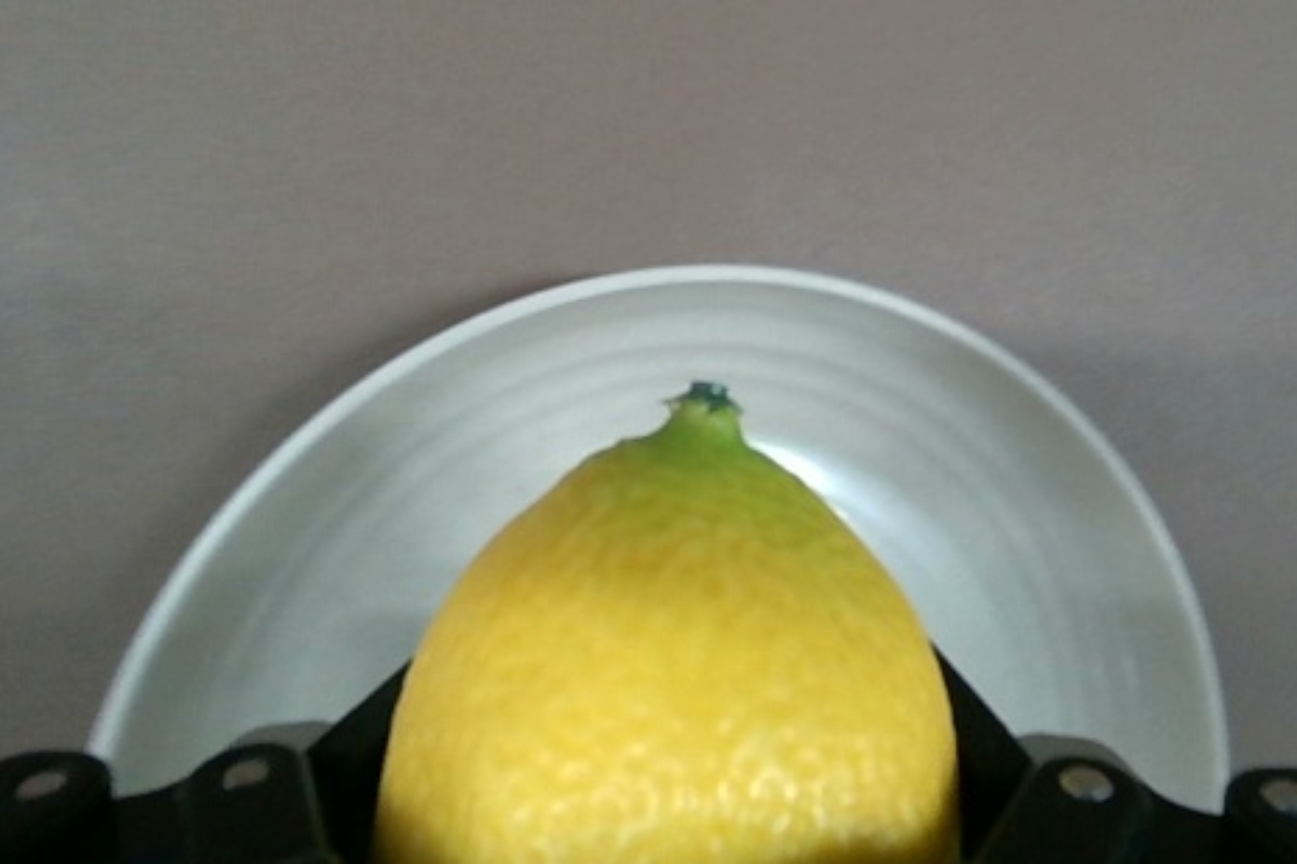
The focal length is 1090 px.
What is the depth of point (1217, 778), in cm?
20.9
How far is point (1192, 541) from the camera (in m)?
0.23
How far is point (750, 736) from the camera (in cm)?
9.5
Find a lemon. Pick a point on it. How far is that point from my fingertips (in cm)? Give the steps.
Where the fingertips would meet: at (690, 690), depth ≈ 16.4 cm
Lemon: at (677, 728), depth ≈ 9.4 cm
Forward = object depth - fingertip depth = 9.4 - 16.4 = -7.0 cm
Right of the fingertips ≈ 0.3 cm
Down from the fingertips ≈ -2.3 cm
Straight-line distance = sqrt(forward^2 + right^2 + down^2) = sqrt((-7.0)^2 + 0.3^2 + (-2.3)^2) = 7.4 cm
